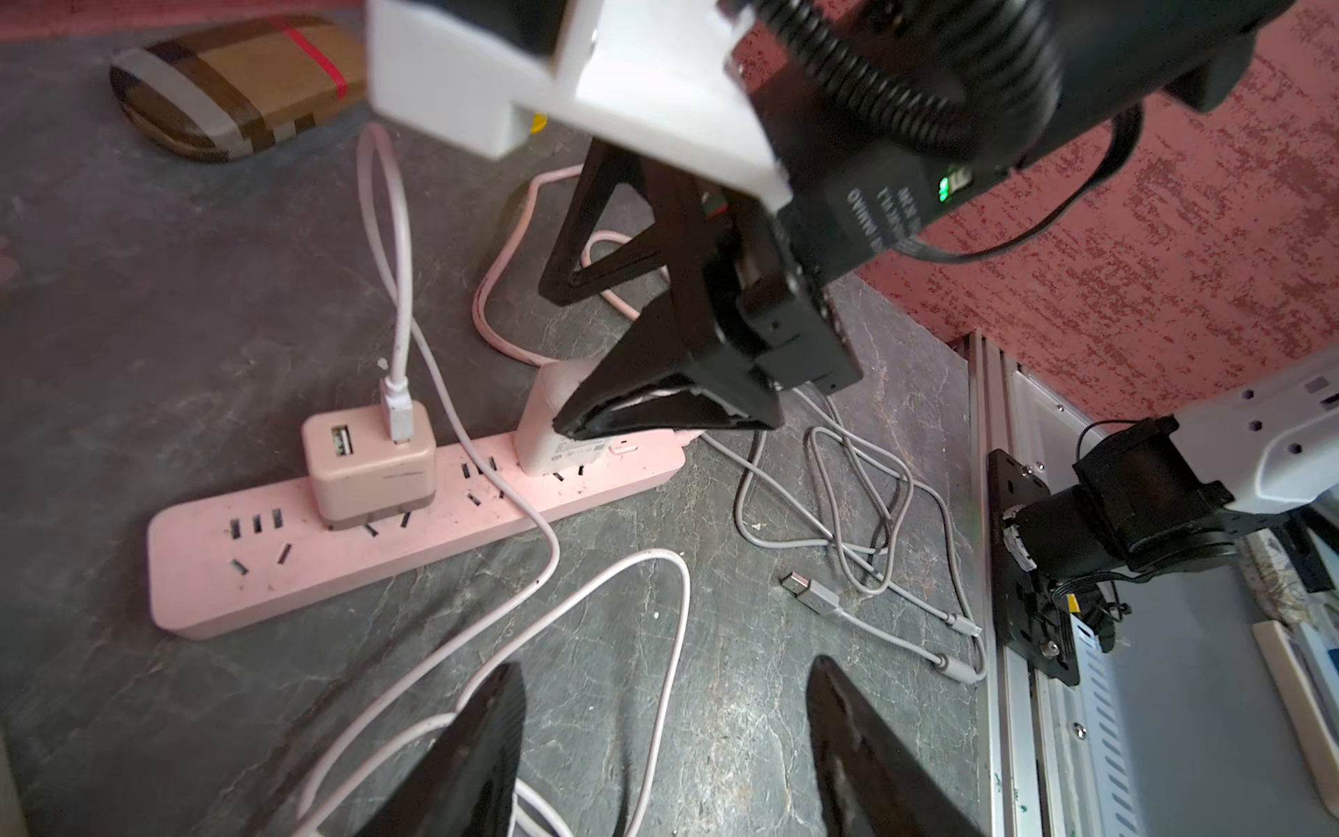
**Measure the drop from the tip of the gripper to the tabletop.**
0.150 m

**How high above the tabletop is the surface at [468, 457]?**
0.028 m

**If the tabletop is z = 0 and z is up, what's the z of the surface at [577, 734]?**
0.000 m

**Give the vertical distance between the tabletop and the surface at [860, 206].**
0.205 m

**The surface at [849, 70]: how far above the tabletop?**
0.225 m

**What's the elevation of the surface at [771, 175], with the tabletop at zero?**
0.204 m

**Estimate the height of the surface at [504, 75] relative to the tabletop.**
0.203 m

